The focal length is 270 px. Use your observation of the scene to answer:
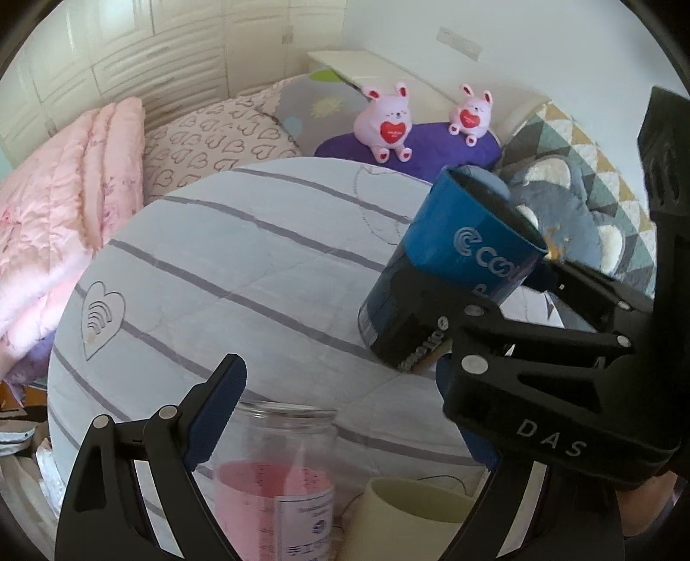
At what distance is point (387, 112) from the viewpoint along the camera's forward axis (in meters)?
0.42

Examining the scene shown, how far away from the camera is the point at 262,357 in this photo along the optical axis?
0.17 m

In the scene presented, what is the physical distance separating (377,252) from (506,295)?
5.02 inches

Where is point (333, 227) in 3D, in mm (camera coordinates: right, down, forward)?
(-4, -48, 225)

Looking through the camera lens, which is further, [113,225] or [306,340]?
[113,225]

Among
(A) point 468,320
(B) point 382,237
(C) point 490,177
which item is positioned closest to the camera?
(A) point 468,320

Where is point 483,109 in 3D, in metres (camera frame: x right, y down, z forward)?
(0.381, -0.459, 0.512)

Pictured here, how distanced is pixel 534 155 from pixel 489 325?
0.82m

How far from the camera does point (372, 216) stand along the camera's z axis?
236 mm

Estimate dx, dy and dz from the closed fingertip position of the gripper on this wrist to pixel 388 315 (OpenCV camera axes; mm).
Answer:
(28, -17, 14)

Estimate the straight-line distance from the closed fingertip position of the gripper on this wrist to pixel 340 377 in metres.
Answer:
0.05

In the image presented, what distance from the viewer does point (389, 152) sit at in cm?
48.9

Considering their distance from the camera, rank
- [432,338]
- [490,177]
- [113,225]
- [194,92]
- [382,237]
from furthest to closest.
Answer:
[194,92], [490,177], [113,225], [382,237], [432,338]

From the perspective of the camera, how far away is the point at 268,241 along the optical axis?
21.1 cm

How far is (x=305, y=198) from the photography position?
0.772ft

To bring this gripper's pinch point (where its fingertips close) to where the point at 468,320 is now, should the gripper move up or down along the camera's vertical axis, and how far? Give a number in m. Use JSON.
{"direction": "up", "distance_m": 0.023}

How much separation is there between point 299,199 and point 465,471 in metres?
0.27

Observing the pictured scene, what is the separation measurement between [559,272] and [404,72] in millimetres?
1446

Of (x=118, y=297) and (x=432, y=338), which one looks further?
(x=118, y=297)

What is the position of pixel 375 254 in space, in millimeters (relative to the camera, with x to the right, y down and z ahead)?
(31, -25, 219)

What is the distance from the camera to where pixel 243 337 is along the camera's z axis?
17.5cm

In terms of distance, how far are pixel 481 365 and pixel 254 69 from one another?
6.184 ft

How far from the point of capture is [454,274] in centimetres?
10.3

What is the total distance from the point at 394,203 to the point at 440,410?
18.9 centimetres

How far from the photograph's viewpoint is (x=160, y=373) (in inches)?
6.03

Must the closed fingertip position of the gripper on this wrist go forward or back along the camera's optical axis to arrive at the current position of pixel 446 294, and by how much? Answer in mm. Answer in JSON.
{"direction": "back", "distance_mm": 35}

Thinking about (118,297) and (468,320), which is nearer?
(468,320)
